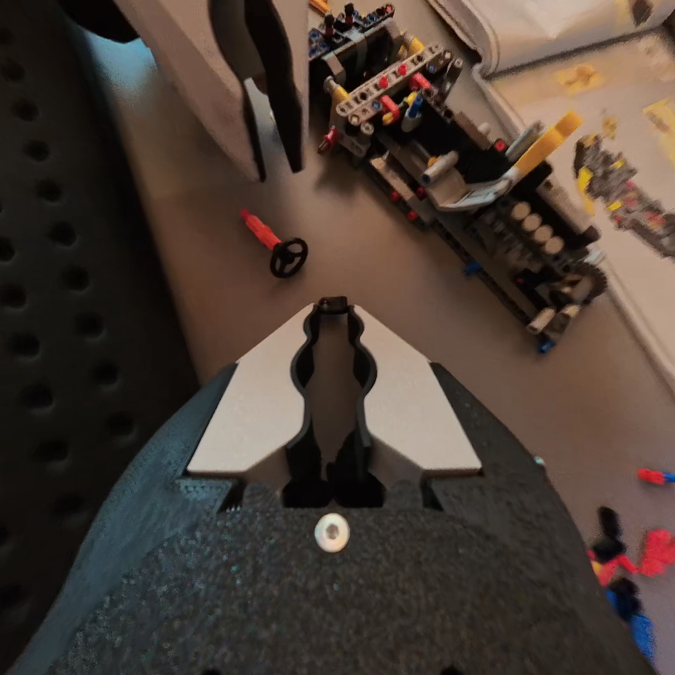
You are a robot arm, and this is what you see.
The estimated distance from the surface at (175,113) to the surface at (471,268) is 7.7 inches.
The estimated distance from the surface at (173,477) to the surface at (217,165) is 6.6 inches.
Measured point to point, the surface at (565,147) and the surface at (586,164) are 0.8 inches apart.
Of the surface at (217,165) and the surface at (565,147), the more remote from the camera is the surface at (565,147).
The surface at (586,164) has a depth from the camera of 8.1 inches.
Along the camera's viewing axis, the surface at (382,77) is 6.2 inches out.
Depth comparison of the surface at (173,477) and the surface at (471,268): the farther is the surface at (471,268).
